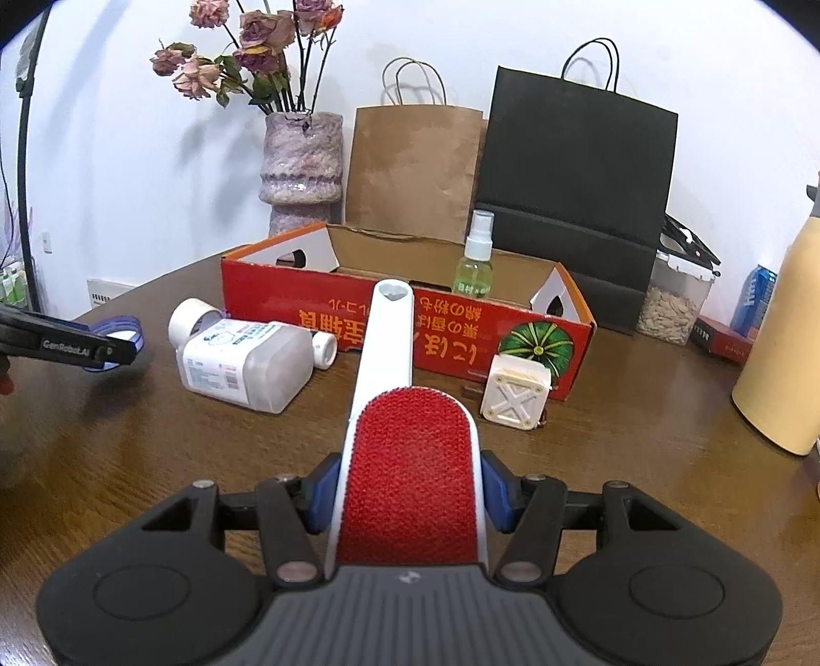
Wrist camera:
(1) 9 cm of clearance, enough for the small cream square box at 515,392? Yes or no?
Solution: Yes
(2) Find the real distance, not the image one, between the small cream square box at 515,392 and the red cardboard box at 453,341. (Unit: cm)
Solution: 7.2 cm
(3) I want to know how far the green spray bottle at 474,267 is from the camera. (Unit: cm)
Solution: 31.2 cm
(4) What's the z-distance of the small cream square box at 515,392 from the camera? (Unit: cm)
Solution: 25.2 cm
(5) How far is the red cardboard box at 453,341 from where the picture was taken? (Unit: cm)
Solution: 30.0 cm
